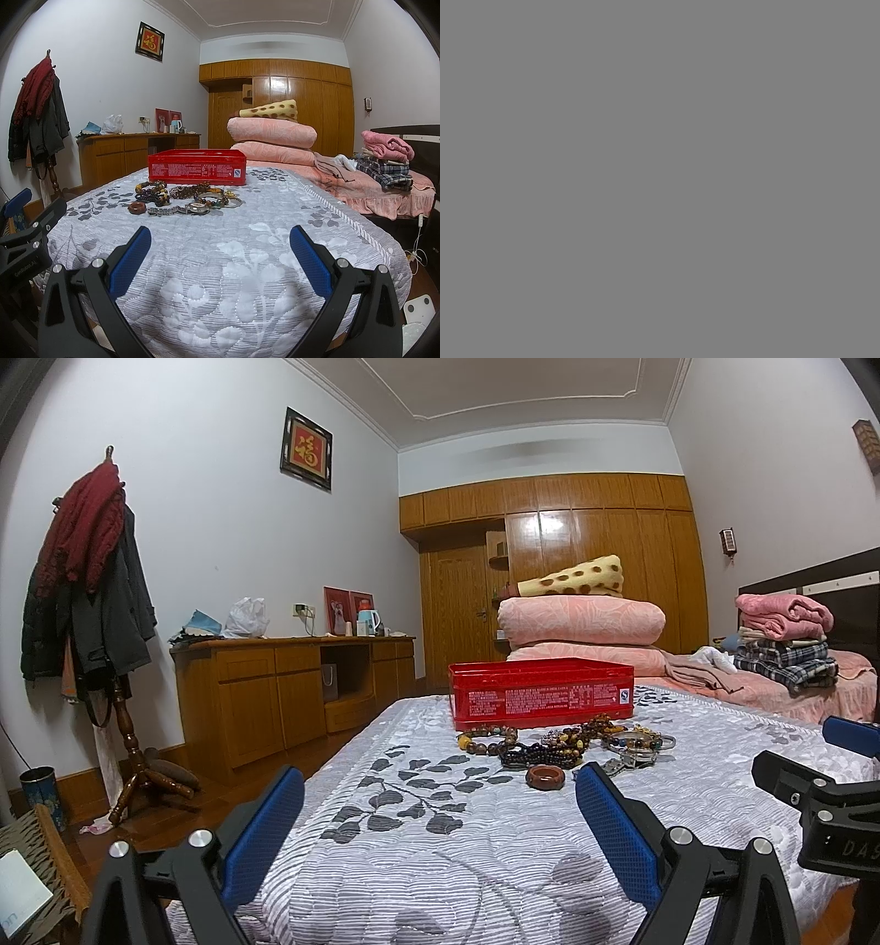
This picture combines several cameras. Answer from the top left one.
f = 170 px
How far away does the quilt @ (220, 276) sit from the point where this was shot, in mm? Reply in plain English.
In camera coordinates, the quilt @ (220, 276) has a depth of 126 mm.
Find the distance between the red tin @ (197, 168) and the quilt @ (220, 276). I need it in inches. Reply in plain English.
The actual distance between the red tin @ (197, 168) and the quilt @ (220, 276) is close to 11.5 in.
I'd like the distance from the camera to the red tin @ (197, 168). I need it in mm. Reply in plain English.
In this image, the depth of the red tin @ (197, 168) is roughly 391 mm.
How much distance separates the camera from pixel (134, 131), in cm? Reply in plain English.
Pixel (134, 131) is at a depth of 219.3 cm.
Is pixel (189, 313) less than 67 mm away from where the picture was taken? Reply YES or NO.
NO
